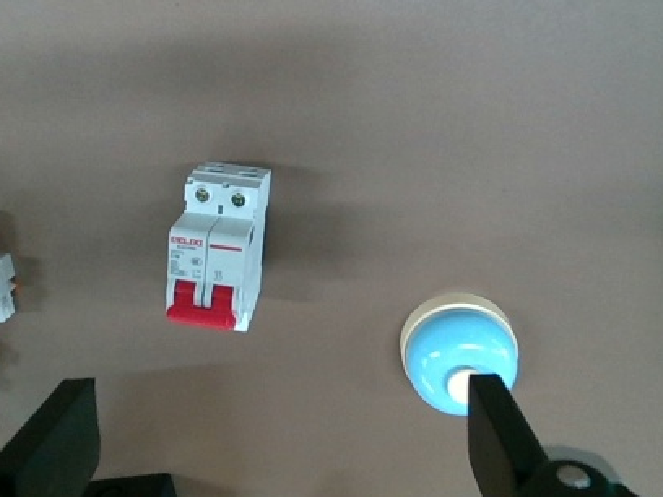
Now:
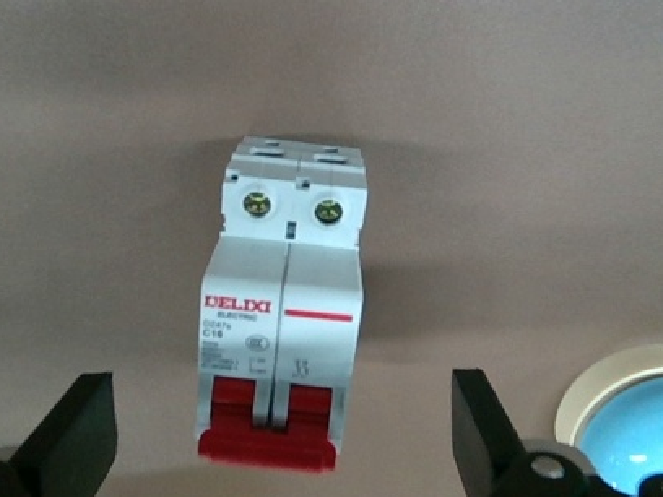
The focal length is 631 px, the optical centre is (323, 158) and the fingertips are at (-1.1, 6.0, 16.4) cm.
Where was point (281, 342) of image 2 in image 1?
[208, 262]
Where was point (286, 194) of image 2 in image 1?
[217, 190]
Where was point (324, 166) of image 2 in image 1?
[241, 177]
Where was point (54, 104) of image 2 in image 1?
[95, 136]
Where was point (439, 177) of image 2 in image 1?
[318, 186]
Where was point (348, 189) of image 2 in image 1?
[249, 188]
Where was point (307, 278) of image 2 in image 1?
[222, 230]
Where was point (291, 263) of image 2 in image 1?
[217, 224]
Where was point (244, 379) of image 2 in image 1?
[190, 281]
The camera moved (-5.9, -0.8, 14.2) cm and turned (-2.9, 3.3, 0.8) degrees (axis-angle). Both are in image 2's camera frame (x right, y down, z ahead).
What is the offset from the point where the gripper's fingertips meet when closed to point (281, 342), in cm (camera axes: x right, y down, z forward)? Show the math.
Match in image 1: (208, 262)
Lens distortion: small
With the camera's turn undone = (208, 262) rotated by (2.9, -3.3, -0.8) degrees = (172, 232)
Shift in y = 232 - 342 = -110 px
Pixels from centre = 232 - 158 = 74 px
Depth = (focal length * move down - pixels from centre * move ahead) / shift = (631 * (-0.8) - 74 * 14.2) / (-110) = (-504.8 - 1050.8) / (-110) = -1555.6 / (-110) = 14.1 cm
Right of the camera = (x - centre x) * depth / focal length = (281 - 323) * 14.1 / 631 = -0.9 cm
Down from the camera = (y - centre y) * depth / focal length = (342 - 158) * 14.1 / 631 = 4.1 cm
Offset = (right, down, depth) - fingertips = (-0.9, 4.1, 14.1) - (-1.1, 6.0, 16.4) = (0.2, -1.9, -2.3) cm
Between the fingers? no
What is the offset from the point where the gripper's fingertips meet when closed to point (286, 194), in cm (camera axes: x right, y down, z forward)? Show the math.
Match in image 1: (217, 190)
Lens distortion: small
With the camera's turn undone = (217, 190) rotated by (2.9, -3.3, -0.8) degrees = (180, 160)
Shift in x = 180 - 286 = -106 px
Pixels from centre = 180 - 323 = -143 px
Depth = (focal length * move right - pixels from centre * move ahead) / shift = (631 * (-5.9) - (-143) * 14.2) / (-106) = (-3722.9 - (-2030.6)) / (-106) = -1692.3 / (-106) = 16.0 cm
Right of the camera = (x - centre x) * depth / focal length = (286 - 323) * 16.0 / 631 = -0.9 cm
Down from the camera = (y - centre y) * depth / focal length = (194 - 158) * 16.0 / 631 = 0.9 cm
Offset = (right, down, depth) - fingertips = (-0.9, 0.9, 16.0) - (-1.1, 6.0, 16.4) = (0.2, -5.1, -0.4) cm
Between the fingers? no
